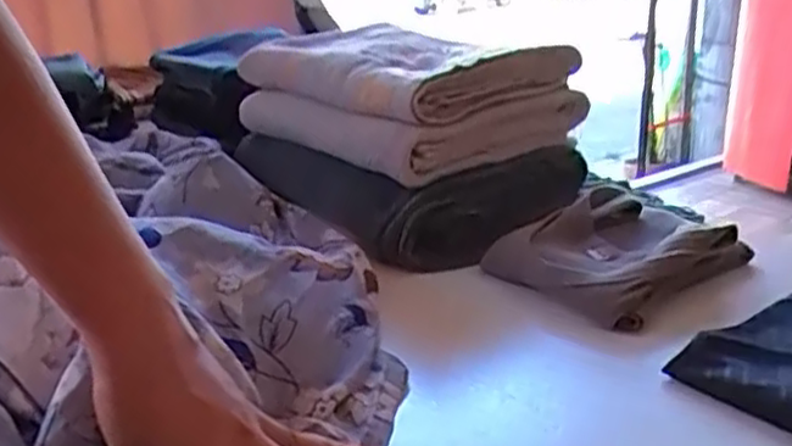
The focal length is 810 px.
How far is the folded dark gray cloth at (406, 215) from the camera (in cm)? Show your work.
Edge pixels: (233, 157), (588, 170)
True size: about 38.3 cm
Size in the image = sqrt((588 - 233)^2 + (170 - 157)^2) = 355 px
Distance from the camera = focal length * true size / size in the image = 810 * 38.3 / 355 = 87.4 cm
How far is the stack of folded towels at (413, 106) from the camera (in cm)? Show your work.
Edge pixels: (237, 68), (590, 110)
True size: about 38.9 cm
Size in the image = sqrt((590 - 237)^2 + (110 - 68)^2) = 355 px
Distance from the camera = focal length * true size / size in the image = 810 * 38.9 / 355 = 88.8 cm
